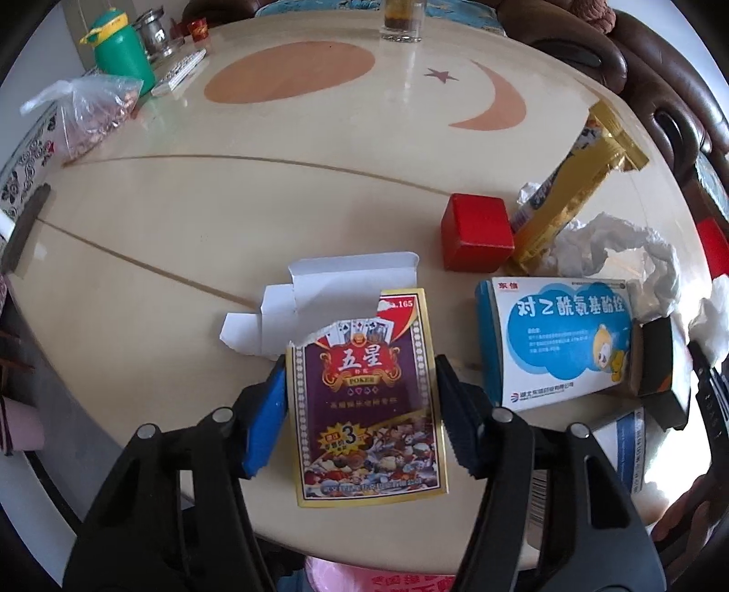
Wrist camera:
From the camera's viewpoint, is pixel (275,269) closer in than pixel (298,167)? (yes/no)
yes
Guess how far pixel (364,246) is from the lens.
14.8 centimetres
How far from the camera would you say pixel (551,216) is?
10.9 centimetres
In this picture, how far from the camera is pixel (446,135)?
18.5 centimetres
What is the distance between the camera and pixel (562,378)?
10.0 centimetres
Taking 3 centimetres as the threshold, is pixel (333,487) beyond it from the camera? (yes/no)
yes
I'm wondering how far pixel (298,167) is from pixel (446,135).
11.5 centimetres
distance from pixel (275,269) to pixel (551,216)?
14.3 centimetres
